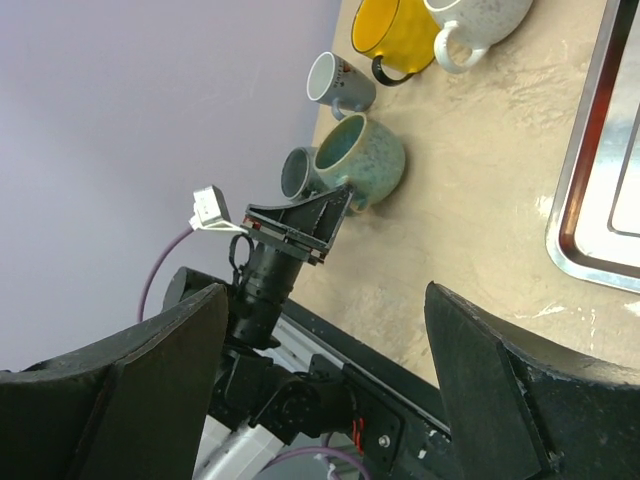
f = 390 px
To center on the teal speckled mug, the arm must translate right.
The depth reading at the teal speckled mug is 463 mm.
